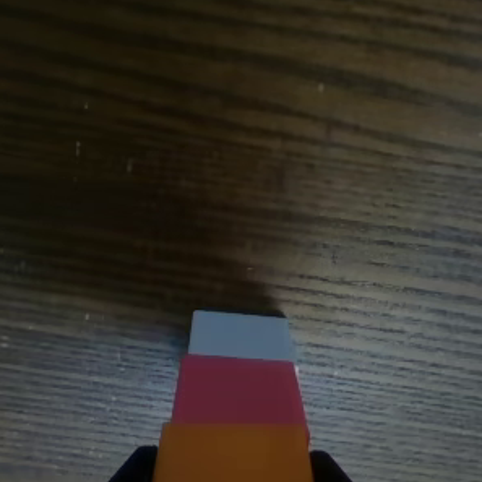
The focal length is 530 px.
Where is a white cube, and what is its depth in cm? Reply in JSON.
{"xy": [241, 336], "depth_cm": 13.1}
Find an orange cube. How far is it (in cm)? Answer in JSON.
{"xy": [234, 479], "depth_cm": 8.2}
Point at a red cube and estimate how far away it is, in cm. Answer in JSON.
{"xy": [239, 390], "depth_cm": 10.6}
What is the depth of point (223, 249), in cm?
13.8
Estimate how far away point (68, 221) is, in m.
0.135
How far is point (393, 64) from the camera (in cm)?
12.3
